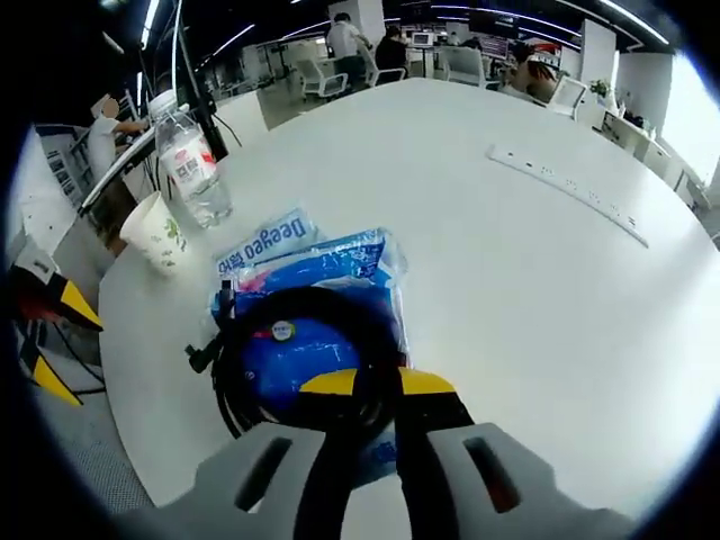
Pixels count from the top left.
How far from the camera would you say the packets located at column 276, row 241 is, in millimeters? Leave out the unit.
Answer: 182
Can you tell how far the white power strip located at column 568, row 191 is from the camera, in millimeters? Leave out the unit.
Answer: 221
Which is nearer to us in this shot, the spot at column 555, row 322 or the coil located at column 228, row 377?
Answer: coil located at column 228, row 377
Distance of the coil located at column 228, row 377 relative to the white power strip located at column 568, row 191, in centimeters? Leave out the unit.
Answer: 39.5
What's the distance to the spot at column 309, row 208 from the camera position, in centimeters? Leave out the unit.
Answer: 23.4
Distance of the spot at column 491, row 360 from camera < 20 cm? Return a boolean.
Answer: true
